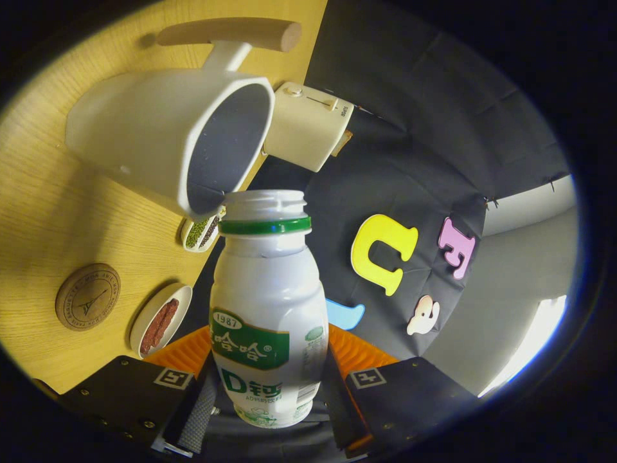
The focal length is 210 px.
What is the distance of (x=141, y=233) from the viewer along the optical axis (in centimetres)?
19.5

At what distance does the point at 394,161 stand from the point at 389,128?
0.22 metres

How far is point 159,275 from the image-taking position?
0.29 m

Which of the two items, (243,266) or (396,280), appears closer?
(243,266)

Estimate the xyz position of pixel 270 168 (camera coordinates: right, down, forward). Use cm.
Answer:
(-12.8, -26.0, 72.1)

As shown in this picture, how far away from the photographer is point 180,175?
0.05 meters

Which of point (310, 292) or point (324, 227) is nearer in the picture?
point (310, 292)

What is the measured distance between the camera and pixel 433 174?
97.6cm

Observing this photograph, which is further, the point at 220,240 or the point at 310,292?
the point at 220,240

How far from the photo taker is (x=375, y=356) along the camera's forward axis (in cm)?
8.9

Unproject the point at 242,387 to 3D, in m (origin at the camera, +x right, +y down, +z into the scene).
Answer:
(-0.030, 0.094, 0.077)

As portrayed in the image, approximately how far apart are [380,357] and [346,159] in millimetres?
844

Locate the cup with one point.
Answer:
(171,138)

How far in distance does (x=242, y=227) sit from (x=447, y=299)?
1.31m

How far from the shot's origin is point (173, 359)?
0.07 metres

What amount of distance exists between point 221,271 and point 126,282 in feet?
0.76

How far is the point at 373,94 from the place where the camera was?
0.76 metres

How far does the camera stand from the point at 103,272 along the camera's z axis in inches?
5.25
